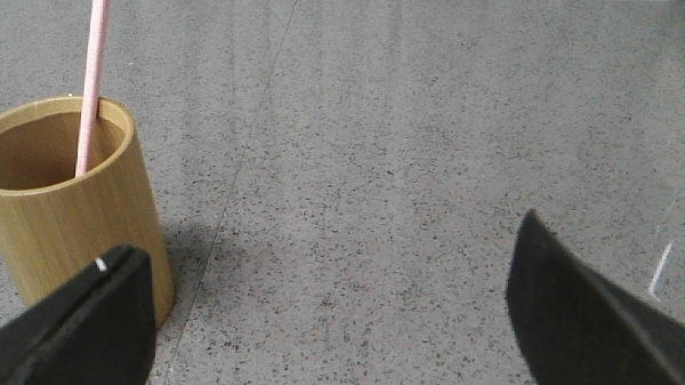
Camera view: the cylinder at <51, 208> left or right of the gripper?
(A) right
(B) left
B
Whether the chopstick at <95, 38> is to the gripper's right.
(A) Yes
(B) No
B
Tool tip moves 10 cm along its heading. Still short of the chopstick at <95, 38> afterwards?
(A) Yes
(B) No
A
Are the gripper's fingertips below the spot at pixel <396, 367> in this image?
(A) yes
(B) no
B
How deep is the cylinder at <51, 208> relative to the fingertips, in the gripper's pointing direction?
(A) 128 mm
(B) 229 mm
A
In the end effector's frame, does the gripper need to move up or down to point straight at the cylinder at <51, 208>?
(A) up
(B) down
B
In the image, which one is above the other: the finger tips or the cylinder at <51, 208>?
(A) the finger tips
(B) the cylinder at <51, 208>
B
